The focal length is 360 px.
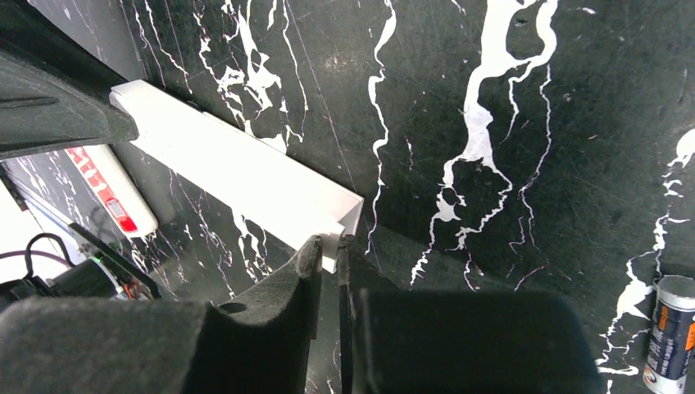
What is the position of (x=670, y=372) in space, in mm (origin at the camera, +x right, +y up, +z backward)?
(100, -53, -109)

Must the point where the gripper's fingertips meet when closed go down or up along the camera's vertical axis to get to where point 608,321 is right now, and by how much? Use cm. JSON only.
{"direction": "down", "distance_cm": 2.4}

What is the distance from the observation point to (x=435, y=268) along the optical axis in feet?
0.51

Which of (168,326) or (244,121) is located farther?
(244,121)

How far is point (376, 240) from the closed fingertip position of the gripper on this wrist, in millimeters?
28

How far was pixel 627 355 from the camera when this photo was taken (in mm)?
125

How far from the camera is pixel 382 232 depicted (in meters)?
0.16

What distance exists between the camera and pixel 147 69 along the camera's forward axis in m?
0.20

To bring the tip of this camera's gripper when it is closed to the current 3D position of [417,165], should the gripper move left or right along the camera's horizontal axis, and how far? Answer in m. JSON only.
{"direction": "right", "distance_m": 0.034}

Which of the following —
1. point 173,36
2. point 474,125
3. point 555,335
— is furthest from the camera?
point 173,36

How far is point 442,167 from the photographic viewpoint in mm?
129

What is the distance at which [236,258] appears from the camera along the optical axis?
26.1 centimetres

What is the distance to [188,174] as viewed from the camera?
178 millimetres

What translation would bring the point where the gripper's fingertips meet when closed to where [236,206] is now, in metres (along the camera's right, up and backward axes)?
(-0.044, 0.015, -0.017)

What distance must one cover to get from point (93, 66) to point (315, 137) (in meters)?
0.15

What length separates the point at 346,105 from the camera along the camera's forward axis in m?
0.14

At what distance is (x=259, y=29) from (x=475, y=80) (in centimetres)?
9.0

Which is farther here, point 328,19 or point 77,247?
point 77,247

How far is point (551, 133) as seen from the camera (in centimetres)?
10.3

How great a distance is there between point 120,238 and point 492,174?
423 mm

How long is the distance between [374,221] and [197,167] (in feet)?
0.29

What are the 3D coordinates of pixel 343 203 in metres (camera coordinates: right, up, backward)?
(-0.002, -0.001, -0.154)

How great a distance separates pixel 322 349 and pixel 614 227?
0.672 feet

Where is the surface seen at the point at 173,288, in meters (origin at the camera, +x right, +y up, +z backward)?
(-0.191, -0.096, -0.386)

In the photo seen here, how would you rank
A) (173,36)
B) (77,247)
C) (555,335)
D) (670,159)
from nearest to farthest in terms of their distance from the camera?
1. (555,335)
2. (670,159)
3. (173,36)
4. (77,247)

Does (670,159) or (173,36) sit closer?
(670,159)

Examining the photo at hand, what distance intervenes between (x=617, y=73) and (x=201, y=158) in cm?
15.9
